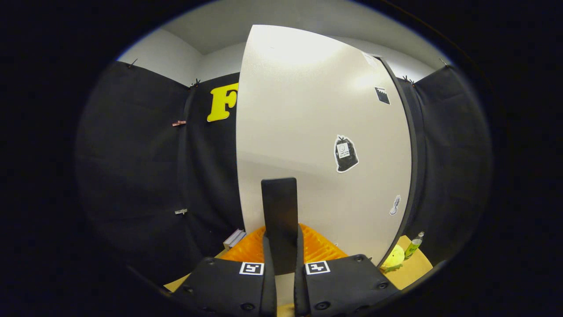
**What's the camera's distance to the point at x=180, y=110?
A) 23.4 cm B) 70.2 cm C) 33.7 cm D) 48.6 cm**
B

**Say how far the point at x=191, y=145 is from the point at x=191, y=122.
A) 17.3 cm B) 34.1 cm C) 8.7 cm D) 67.5 cm**
A

**The point at x=223, y=231 is how far from the camera?
A) 75.9 cm B) 138.9 cm C) 254.2 cm**
A

**How far apart, point to point, are the point at x=213, y=209 and the point at x=180, y=110?
A) 35.6 cm B) 76.6 cm C) 52.2 cm D) 112.3 cm**
B

**Let me know the depth of the point at x=191, y=122.
A) 45.1 cm B) 197.2 cm C) 73.7 cm D) 120.6 cm**
C

**Report the point-to-point distance between the point at x=223, y=231 and the point at x=191, y=170.
A) 22.8 cm B) 10.9 cm C) 5.2 cm D) 47.6 cm**
D

**Check whether the distance from the camera to the point at x=191, y=170 exceeds 200 cm.
A) No B) Yes**
A

